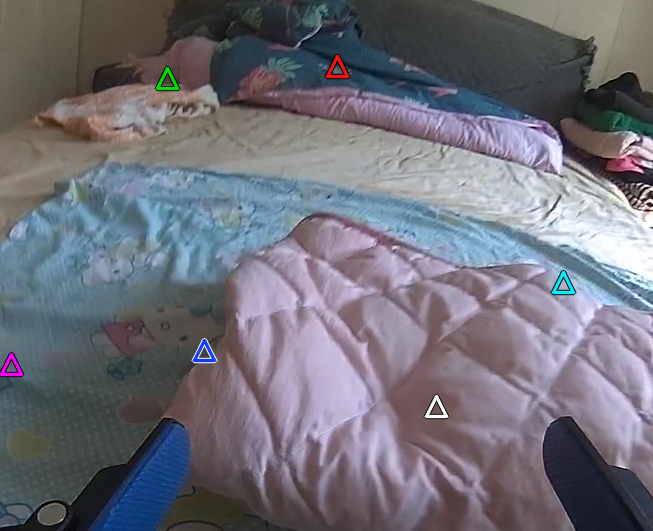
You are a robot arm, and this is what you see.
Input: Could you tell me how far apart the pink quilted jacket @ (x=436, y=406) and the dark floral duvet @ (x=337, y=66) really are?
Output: Roughly 140.5 cm.
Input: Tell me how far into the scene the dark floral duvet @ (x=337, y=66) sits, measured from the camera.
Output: Roughly 140.6 cm.
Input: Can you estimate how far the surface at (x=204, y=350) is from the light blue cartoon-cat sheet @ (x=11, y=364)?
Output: Roughly 18.3 cm.
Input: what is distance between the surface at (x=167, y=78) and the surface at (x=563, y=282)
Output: Roughly 158.1 cm.
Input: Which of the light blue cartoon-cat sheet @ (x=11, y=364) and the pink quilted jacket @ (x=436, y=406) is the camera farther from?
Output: The light blue cartoon-cat sheet.
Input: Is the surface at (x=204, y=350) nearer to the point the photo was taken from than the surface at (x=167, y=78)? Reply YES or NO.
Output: YES.
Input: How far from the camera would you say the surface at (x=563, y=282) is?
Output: Roughly 38.0 cm.
